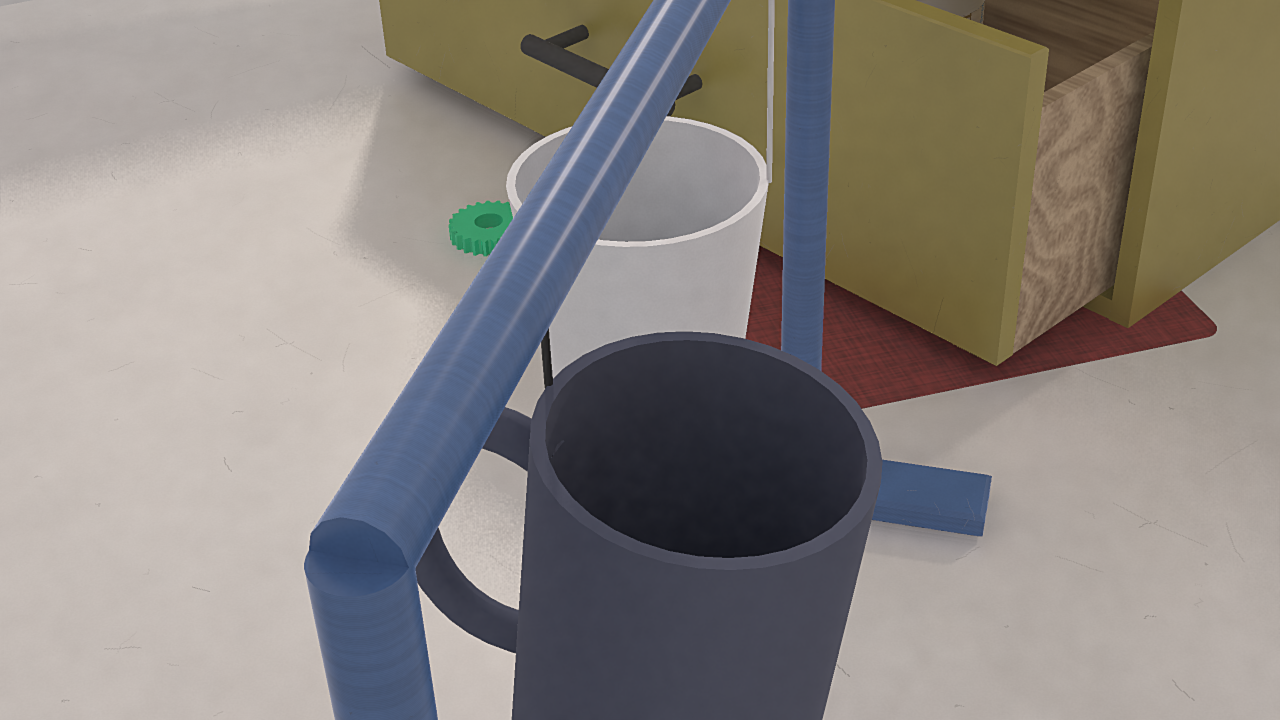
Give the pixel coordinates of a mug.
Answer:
(689, 486)

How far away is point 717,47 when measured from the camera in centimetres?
81.5

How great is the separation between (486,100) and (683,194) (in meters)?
0.411

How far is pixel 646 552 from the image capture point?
0.306 m

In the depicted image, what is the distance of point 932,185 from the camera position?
2.452ft

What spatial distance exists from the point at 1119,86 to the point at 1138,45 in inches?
0.90

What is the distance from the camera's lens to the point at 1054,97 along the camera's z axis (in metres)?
0.710

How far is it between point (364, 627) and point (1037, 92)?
19.94 inches

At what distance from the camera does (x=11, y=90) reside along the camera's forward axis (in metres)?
1.060

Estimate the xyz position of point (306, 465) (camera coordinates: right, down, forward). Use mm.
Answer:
(-148, 47, 745)

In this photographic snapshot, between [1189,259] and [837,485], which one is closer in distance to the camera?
[837,485]

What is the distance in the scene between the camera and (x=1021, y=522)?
2.294ft

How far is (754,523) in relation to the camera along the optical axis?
1.256 feet

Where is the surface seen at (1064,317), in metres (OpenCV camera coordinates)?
(0.202, -0.020, 0.798)

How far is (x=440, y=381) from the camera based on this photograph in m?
0.278

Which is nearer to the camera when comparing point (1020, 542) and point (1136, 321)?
point (1020, 542)

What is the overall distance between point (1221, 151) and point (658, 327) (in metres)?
0.379

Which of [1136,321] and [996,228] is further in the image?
[1136,321]
